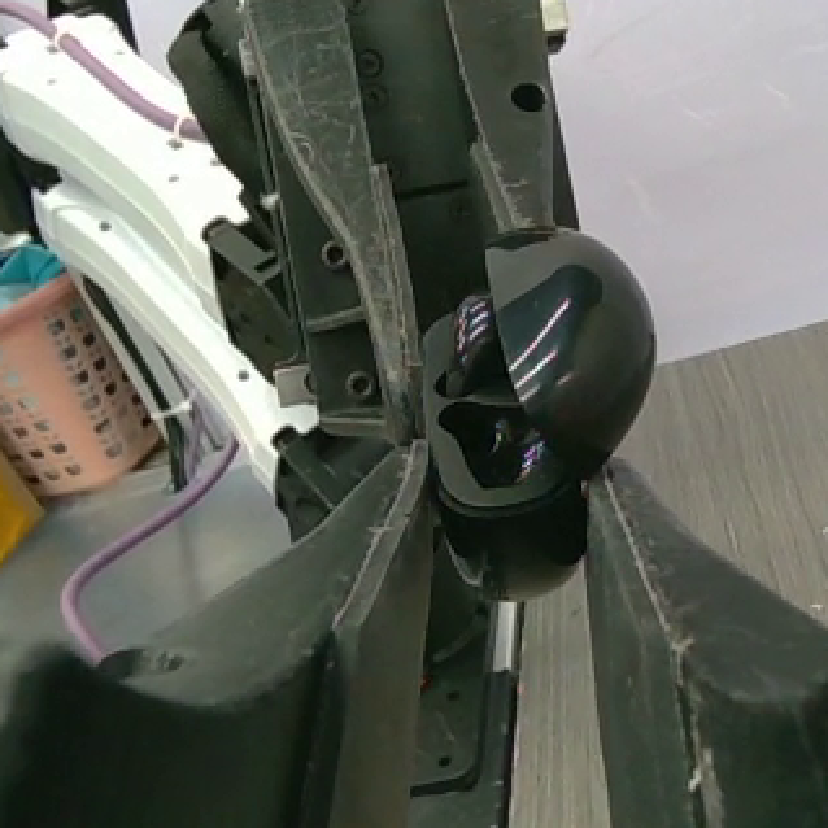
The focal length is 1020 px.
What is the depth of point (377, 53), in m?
0.237
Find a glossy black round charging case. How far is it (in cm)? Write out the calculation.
Position in the image: (533, 398)
Opposite edges: (457, 559), (589, 237)
Apparent size = √((589 − 457)² + (559 − 237)²) = 348 px
Actual size ≈ 4.8 cm
Depth = focal length × actual size ÷ apparent size = 1020 × 4.8 ÷ 348 = 14.1 cm
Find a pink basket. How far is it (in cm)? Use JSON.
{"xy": [32, 398], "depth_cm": 80.1}
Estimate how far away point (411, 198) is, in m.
0.239
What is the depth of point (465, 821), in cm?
44.5
